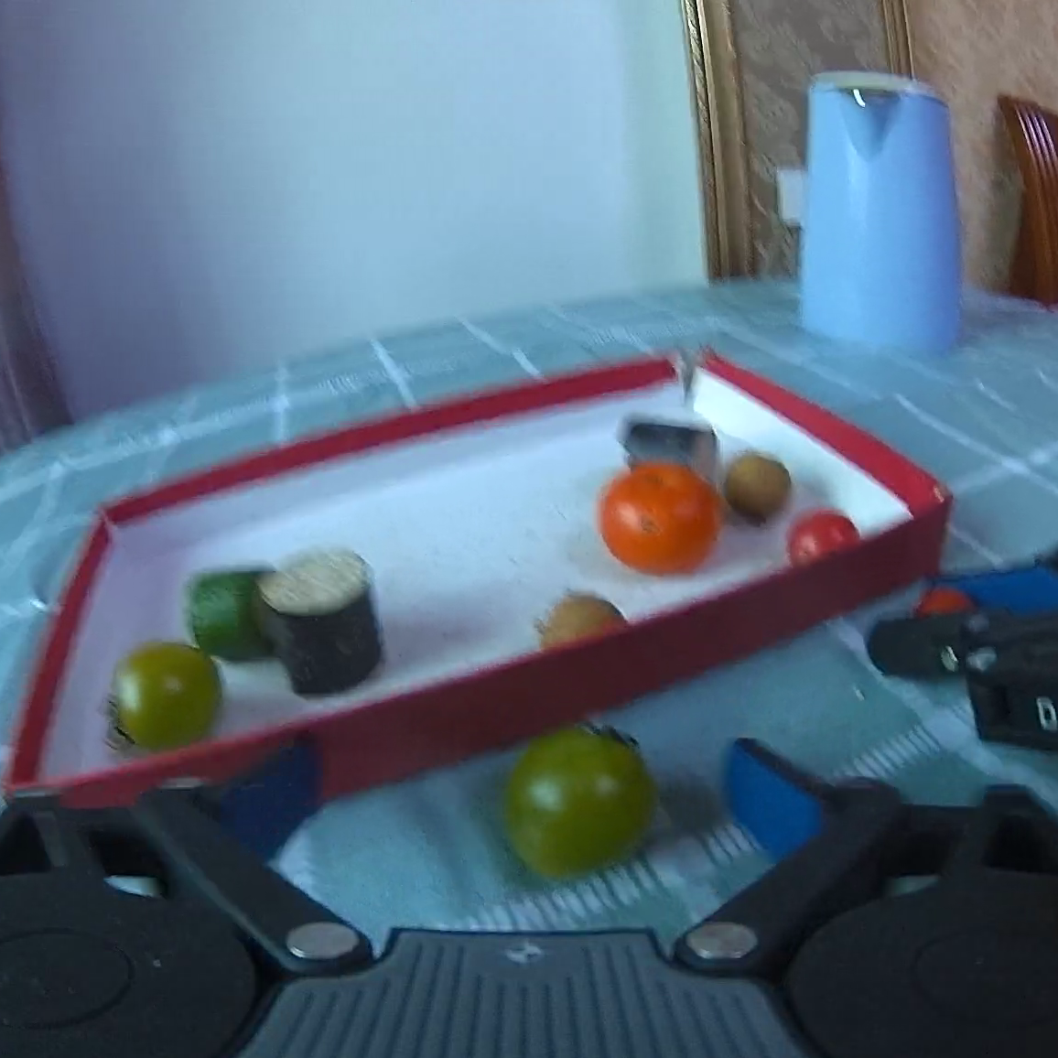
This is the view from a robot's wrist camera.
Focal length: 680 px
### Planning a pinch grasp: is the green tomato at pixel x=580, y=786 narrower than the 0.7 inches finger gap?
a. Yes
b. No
b

